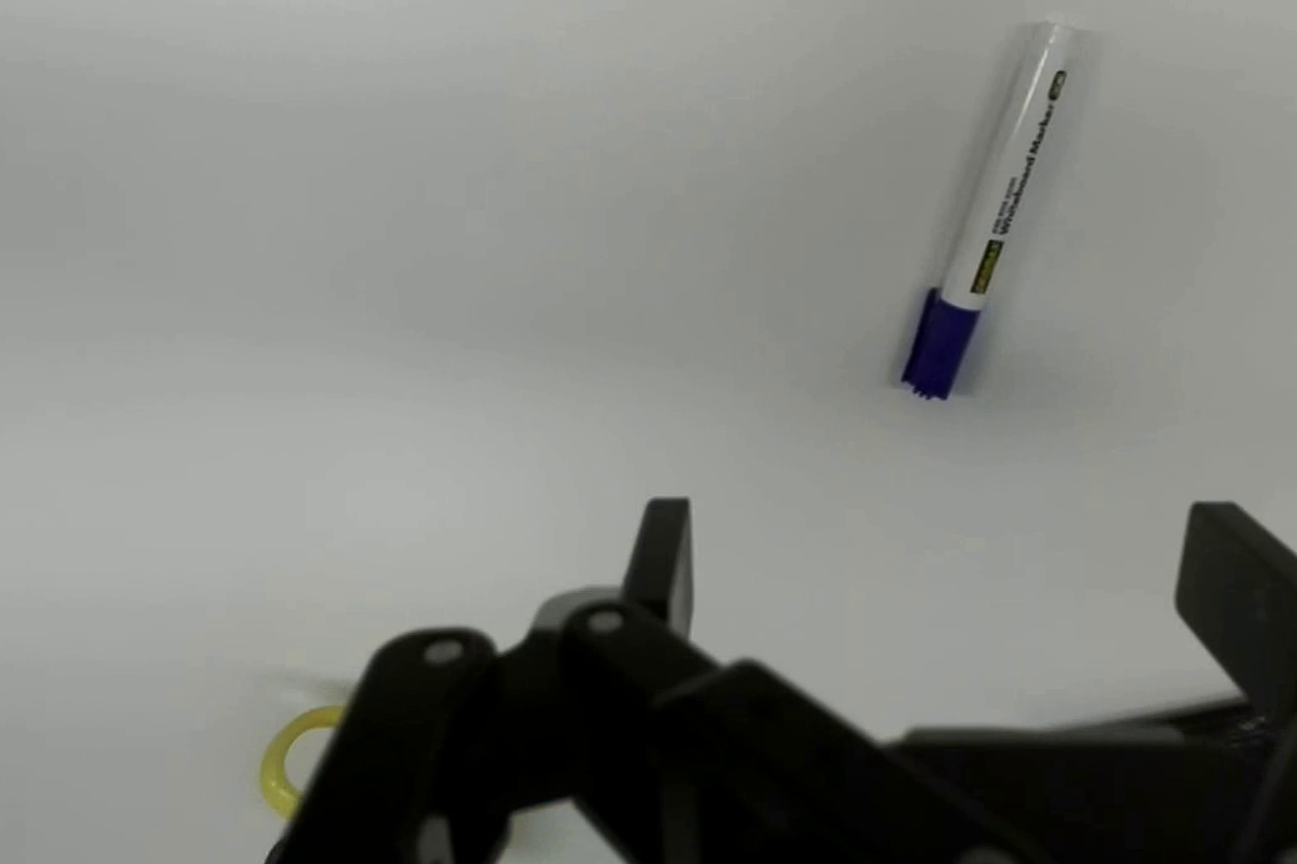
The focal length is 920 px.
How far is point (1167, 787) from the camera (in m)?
0.089
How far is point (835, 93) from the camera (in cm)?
31.3
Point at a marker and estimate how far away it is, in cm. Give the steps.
Pixel: (995, 221)
Edges: (922, 396), (1068, 27)
Size in pixels = √((1068 − 922)² + (396 − 27)²) = 397 px
Actual size ≈ 13.1 cm
Distance from the camera = focal length × actual size ÷ size in pixels = 920 × 13.1 ÷ 397 = 30.4 cm
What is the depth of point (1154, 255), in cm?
32.0
